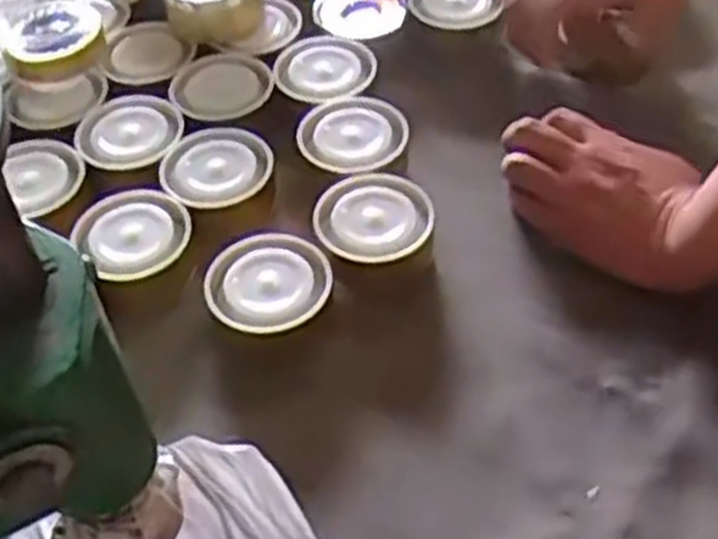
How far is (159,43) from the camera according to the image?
2.251 ft

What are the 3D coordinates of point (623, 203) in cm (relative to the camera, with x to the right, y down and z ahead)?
(14.9, -3.7, 54.6)

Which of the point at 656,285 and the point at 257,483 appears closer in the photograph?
the point at 257,483

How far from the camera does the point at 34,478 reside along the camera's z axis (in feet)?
0.964

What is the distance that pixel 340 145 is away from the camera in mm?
608

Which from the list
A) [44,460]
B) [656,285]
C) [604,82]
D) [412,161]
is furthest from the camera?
[604,82]

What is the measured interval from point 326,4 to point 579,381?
0.348m

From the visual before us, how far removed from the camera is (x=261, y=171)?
592mm

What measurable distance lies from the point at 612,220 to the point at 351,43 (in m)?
0.232

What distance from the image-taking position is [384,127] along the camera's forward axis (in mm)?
606

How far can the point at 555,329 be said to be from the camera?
535 millimetres

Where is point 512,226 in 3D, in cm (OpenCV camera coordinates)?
(9.4, -2.6, 59.1)

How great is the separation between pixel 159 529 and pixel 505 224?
31.2cm

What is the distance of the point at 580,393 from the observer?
511 millimetres

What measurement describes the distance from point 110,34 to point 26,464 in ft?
1.519

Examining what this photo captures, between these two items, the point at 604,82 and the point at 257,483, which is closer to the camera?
the point at 257,483

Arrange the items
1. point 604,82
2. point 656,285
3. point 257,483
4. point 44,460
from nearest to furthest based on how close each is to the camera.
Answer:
point 44,460, point 257,483, point 656,285, point 604,82

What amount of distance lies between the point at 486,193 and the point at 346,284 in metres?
0.114

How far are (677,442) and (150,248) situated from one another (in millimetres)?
298

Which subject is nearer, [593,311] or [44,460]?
[44,460]

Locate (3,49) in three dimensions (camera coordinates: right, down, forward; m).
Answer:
(-0.242, -0.149, 0.657)

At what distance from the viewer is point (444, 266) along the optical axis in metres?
0.567

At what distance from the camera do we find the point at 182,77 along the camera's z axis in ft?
2.133
